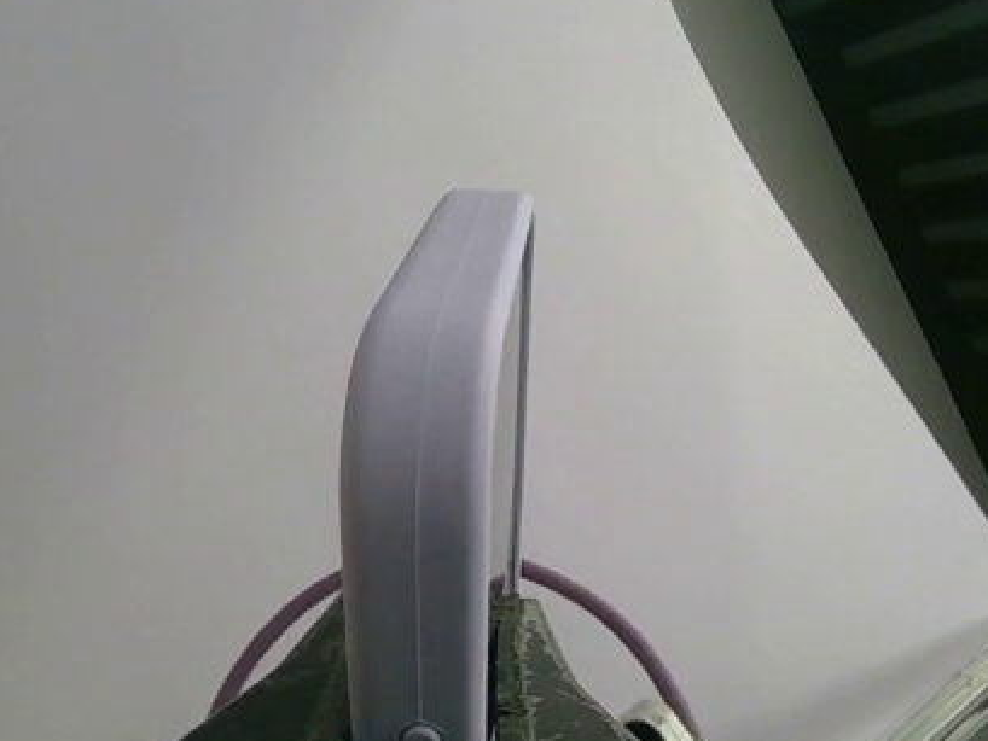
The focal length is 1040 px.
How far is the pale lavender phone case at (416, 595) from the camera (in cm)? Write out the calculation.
Physical size: about 1.2 cm
Endpoints: (343, 590), (487, 600)
Size in the image = sqrt((487 - 343)^2 + (600 - 590)^2) = 144 px
Distance = focal length * physical size / size in the image = 1040 * 1.2 / 144 = 8.7 cm
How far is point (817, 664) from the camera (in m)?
0.844
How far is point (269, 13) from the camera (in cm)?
69.5
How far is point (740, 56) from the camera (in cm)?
264.7
